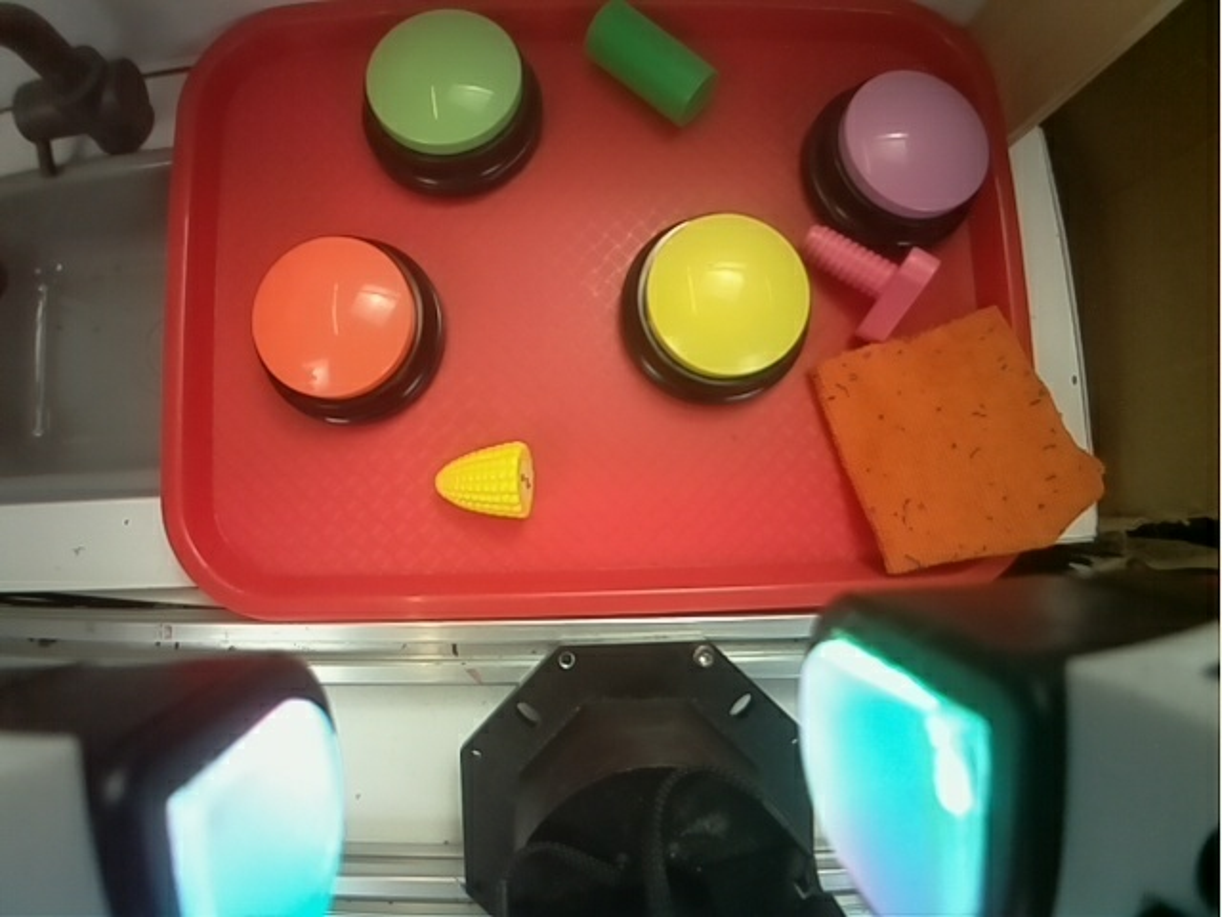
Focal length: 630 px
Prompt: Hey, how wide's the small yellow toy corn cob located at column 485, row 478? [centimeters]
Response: Around 3.0 cm, I'd say.

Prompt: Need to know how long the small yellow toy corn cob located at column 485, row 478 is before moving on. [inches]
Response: 1.8 in end to end.

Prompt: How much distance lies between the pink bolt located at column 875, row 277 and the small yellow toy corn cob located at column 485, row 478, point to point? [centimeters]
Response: My estimate is 21.1 cm.

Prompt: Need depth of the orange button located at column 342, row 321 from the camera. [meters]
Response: Around 0.266 m.

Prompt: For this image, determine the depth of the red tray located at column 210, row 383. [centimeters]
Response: Approximately 30.1 cm.

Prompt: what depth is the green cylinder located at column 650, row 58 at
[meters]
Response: 0.299 m or so.

